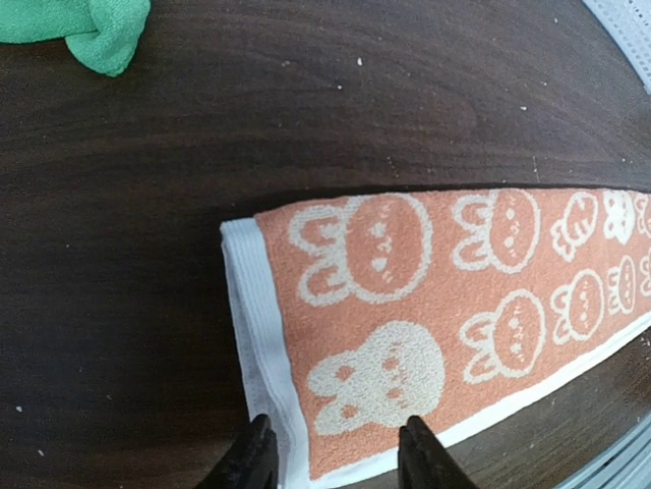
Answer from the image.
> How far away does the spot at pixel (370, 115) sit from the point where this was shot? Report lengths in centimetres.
15.7 cm from the camera.
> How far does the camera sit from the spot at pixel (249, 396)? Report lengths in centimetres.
The depth is 12.8 cm.
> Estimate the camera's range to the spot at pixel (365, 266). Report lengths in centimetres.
Roughly 13.9 cm.
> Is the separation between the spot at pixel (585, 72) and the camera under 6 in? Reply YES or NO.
NO
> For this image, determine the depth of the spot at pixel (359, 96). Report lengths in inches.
I'd say 6.1 in.
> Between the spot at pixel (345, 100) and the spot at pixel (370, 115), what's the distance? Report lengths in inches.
roughly 0.6 in
